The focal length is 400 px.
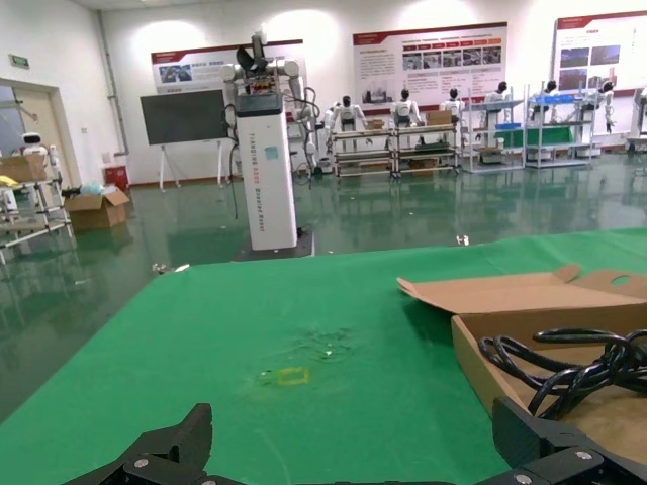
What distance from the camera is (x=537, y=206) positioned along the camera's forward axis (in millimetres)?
3950

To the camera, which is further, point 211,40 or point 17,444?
point 211,40

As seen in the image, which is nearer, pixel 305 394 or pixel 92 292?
pixel 305 394

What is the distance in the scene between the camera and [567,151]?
5.84 m

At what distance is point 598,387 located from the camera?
38.2 centimetres

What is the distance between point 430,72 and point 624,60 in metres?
2.95

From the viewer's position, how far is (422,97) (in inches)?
255.43

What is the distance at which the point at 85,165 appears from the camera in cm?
611.7

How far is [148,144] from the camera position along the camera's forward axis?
266.73 inches

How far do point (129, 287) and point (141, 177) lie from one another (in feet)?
14.86

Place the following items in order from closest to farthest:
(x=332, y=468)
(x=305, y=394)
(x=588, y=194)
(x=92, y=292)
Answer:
(x=332, y=468) < (x=305, y=394) < (x=92, y=292) < (x=588, y=194)

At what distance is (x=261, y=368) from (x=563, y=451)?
436 mm

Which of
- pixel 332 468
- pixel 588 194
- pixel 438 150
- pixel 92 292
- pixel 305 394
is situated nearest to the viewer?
pixel 332 468

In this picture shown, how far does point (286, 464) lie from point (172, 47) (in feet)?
23.64

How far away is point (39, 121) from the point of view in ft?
18.05

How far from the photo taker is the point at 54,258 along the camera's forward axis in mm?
3704

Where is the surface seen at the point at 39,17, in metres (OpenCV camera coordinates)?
(-3.840, -3.049, 5.368)

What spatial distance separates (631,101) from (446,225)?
500.8 cm

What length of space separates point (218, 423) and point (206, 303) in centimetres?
31.1

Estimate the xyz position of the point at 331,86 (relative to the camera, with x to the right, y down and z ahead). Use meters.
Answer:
(0.169, -2.518, 6.463)

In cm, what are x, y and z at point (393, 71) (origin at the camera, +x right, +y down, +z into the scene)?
(118.1, -274.1, 639.2)

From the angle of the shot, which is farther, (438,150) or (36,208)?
(438,150)

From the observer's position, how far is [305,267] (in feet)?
2.74
